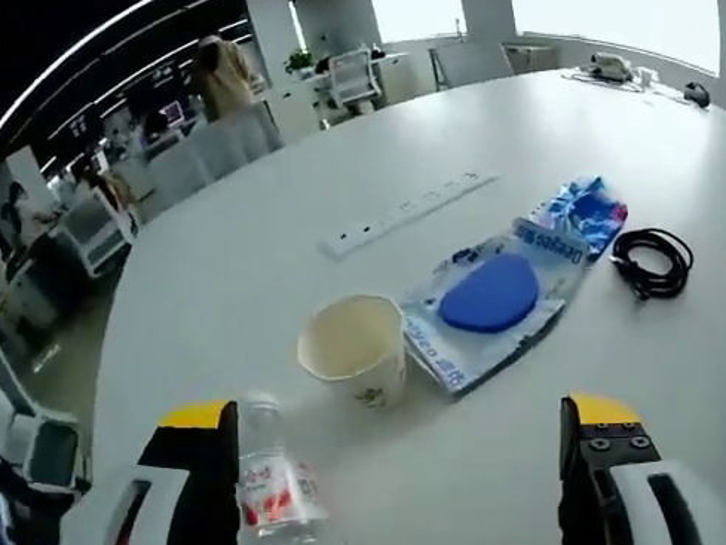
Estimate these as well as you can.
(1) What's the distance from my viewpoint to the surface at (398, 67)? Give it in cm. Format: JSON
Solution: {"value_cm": 276}
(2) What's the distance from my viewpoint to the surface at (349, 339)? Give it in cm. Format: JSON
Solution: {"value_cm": 24}
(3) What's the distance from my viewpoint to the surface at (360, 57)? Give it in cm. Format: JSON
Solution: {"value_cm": 263}
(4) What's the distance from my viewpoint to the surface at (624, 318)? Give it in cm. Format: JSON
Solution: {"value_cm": 22}
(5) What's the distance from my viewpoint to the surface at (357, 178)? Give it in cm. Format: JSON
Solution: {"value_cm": 55}
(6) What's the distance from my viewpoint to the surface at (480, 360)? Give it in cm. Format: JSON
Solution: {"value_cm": 24}
